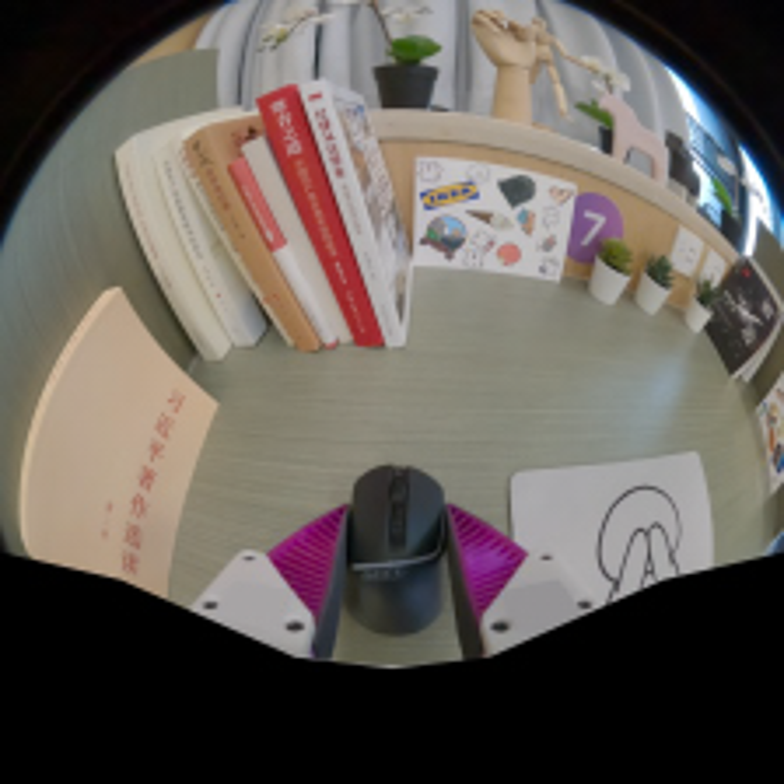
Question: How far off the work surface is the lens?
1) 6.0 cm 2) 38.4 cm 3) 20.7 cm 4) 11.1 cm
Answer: 3) 20.7 cm

